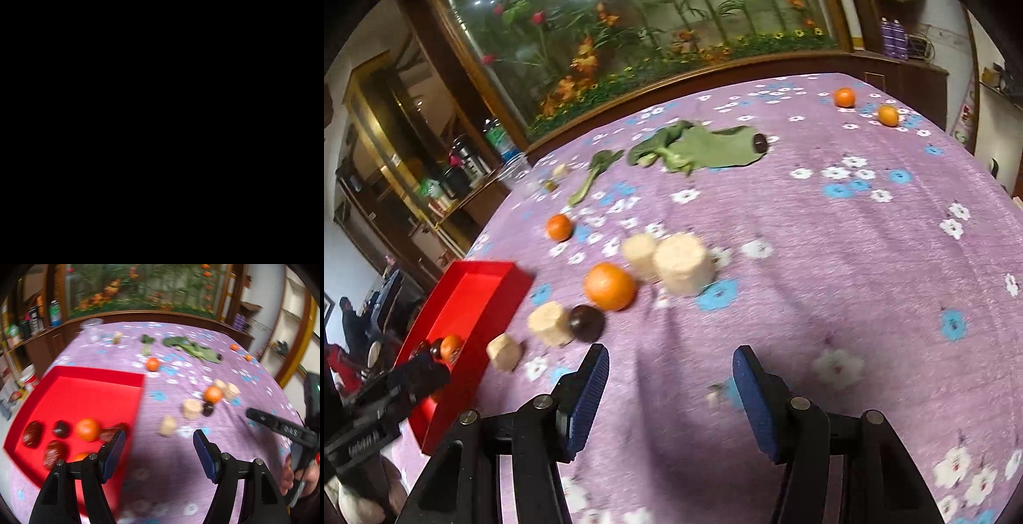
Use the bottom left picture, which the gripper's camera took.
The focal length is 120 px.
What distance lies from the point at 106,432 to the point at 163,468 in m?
0.088

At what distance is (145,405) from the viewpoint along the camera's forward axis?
216 millimetres

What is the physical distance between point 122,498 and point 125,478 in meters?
0.029

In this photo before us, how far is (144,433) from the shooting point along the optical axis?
0.589 ft

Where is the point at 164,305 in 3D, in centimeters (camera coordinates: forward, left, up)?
(104.0, -5.8, 99.2)

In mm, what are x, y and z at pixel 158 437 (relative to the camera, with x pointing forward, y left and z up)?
(177, 2, -58)

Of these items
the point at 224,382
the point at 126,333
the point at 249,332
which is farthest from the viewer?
the point at 249,332

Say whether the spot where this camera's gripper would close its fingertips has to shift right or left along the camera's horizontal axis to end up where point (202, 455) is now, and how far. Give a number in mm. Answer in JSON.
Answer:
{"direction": "right", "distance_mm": 34}

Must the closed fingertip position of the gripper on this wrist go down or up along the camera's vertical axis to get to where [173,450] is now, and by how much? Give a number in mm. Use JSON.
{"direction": "down", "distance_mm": 40}

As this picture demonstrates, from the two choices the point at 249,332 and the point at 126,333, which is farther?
the point at 249,332

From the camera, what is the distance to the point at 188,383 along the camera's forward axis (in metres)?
0.265

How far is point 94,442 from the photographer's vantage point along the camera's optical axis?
0.153 m

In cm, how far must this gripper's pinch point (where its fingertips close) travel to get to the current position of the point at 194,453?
7.6

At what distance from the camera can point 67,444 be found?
0.140 m

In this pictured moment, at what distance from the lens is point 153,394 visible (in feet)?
0.772

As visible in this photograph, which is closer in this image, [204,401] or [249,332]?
[204,401]

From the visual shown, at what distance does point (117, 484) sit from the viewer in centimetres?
12.1

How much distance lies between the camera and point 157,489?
0.412ft

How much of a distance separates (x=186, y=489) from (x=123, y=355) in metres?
0.340

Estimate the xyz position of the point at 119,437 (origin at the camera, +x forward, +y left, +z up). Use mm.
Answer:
(100, 35, -34)

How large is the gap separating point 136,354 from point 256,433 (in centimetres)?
36.1

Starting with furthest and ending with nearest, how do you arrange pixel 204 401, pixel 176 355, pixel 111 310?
pixel 111 310 → pixel 176 355 → pixel 204 401

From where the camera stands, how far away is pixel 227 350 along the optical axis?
1.510 ft

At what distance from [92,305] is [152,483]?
145.4 cm

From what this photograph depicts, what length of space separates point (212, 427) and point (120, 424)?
0.150m

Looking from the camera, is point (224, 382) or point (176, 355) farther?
point (176, 355)

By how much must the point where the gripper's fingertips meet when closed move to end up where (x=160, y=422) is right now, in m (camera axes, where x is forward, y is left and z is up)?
(0.066, -0.001, -0.003)
